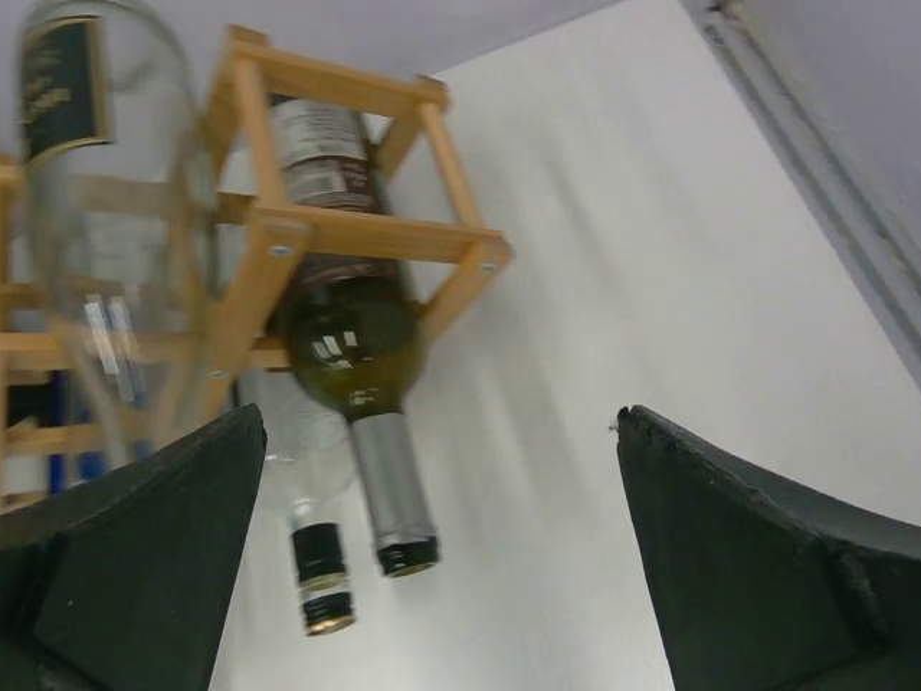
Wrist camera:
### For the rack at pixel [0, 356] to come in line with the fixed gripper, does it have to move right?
yep

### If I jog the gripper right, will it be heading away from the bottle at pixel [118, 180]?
yep

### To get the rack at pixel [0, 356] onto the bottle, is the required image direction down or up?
up

